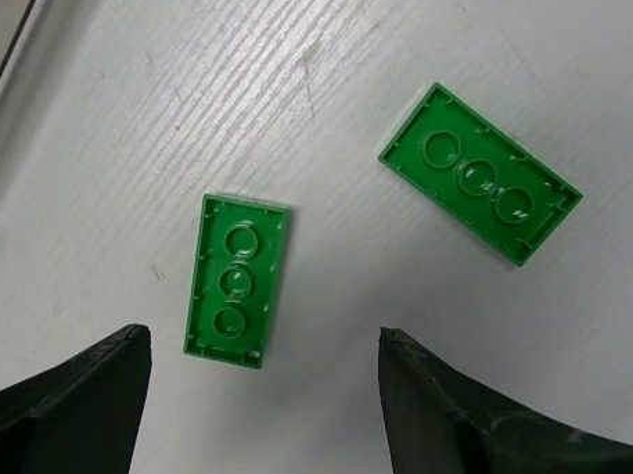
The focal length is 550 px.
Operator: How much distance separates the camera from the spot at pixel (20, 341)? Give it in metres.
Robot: approx. 0.228 m
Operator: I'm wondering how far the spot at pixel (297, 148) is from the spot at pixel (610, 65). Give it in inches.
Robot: approx. 4.4 in
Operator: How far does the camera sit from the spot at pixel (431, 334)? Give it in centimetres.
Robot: approx. 21.5 cm
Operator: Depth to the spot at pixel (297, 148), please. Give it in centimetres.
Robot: approx. 20.8 cm
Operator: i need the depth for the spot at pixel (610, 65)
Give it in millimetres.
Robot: approx. 197 mm
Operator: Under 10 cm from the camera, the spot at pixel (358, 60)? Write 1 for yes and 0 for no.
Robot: 0
